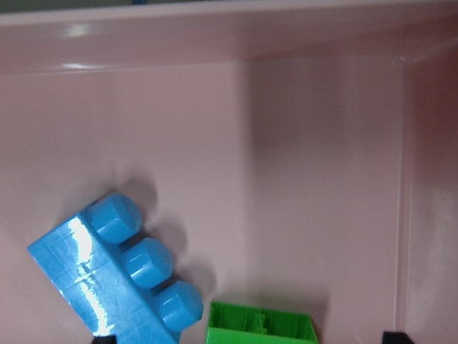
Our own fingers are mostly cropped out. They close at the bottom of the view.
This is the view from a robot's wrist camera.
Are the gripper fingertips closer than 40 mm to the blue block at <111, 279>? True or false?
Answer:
False
